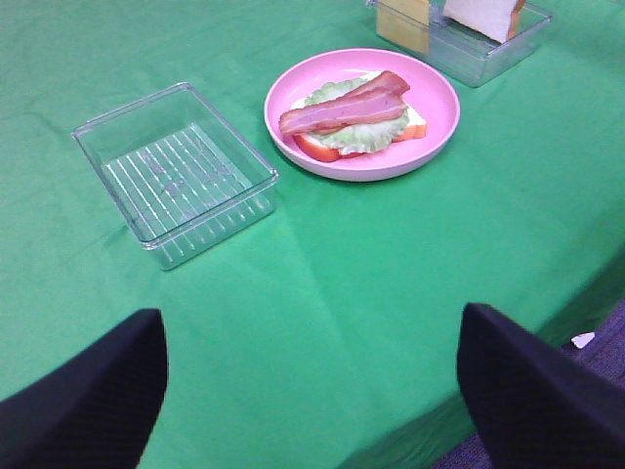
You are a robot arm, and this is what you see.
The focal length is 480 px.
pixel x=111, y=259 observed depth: 0.443m
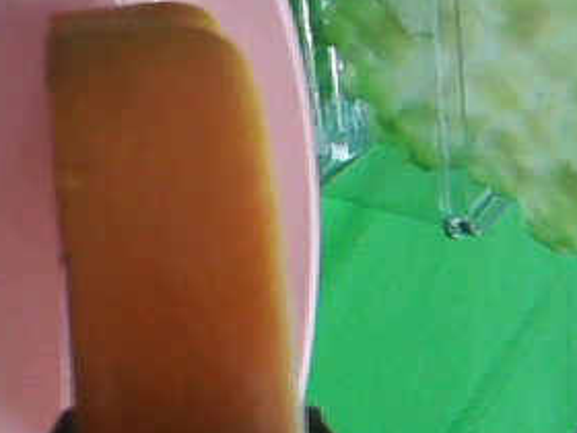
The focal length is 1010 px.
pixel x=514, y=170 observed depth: 0.255m
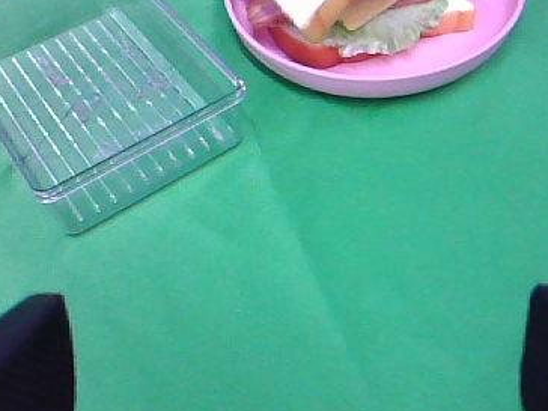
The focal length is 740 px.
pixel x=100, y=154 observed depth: 0.473m
